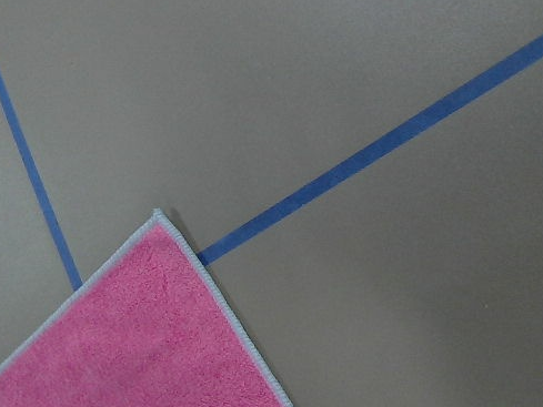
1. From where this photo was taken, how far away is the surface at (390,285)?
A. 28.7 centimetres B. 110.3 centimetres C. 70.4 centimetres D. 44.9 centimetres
A
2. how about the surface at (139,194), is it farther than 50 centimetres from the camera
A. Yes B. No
B
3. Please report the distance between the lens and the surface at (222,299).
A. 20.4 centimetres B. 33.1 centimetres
B
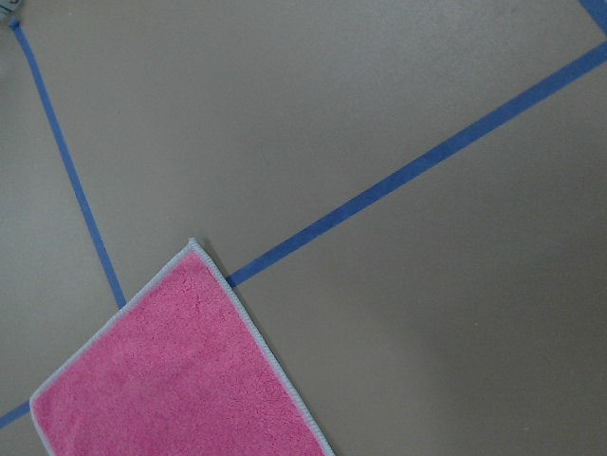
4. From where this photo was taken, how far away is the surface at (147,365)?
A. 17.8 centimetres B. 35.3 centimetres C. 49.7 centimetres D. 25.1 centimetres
B
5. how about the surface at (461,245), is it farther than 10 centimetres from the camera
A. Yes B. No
A
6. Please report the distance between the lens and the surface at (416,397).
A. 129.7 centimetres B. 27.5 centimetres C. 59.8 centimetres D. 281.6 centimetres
B
